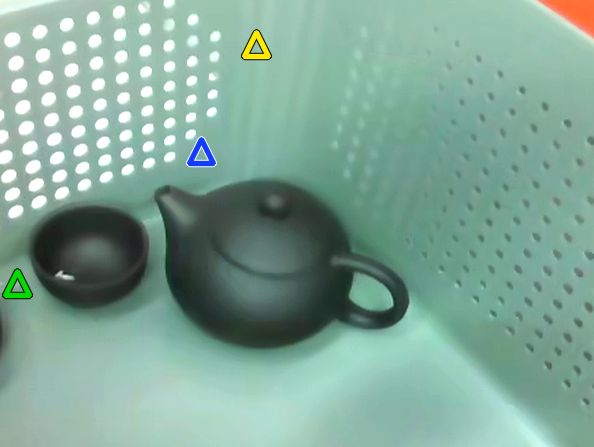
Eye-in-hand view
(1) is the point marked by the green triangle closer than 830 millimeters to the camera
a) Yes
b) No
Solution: a) Yes
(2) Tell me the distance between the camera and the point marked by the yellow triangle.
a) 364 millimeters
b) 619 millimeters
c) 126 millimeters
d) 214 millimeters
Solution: a) 364 millimeters
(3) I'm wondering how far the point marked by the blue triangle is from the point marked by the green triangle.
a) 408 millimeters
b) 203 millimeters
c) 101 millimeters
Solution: c) 101 millimeters
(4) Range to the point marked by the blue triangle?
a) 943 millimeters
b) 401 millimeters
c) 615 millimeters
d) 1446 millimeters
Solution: b) 401 millimeters
